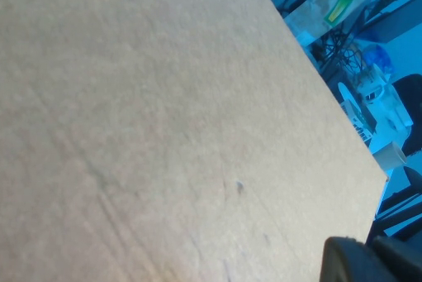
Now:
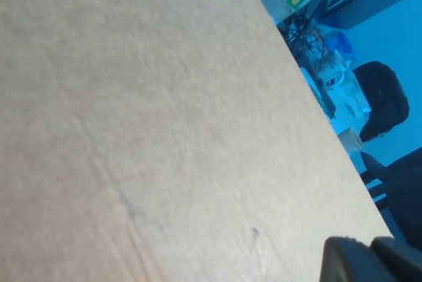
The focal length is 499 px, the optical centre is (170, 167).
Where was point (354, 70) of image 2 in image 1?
[394, 84]
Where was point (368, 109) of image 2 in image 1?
[410, 122]
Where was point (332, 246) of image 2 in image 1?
on the gripper
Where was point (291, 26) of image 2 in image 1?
[328, 41]
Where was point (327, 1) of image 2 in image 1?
[364, 15]
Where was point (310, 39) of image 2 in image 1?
[347, 54]
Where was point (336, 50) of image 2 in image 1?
[375, 64]
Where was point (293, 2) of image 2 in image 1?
[330, 19]
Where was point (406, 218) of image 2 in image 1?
out of view
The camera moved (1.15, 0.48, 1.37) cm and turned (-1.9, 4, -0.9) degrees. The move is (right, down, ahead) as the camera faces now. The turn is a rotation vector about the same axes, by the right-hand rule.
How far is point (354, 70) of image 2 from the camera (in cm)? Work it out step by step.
Same point in image 1: (394, 84)
Lens distortion: small
With the camera's turn undone = (394, 84) rotated by (1.9, -4, 0.9) degrees = (356, 73)
Shift in y = 73 - 70 = 3 px, too small to triangulate
Depth: about 249.7 cm
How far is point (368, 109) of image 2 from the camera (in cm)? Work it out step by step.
Same point in image 1: (410, 122)
Lens distortion: small
With the camera's turn undone = (410, 122) rotated by (1.9, -4, 0.9) degrees = (370, 110)
Shift in x = 370 - 368 = 2 px, too small to triangulate
Depth: about 240.0 cm
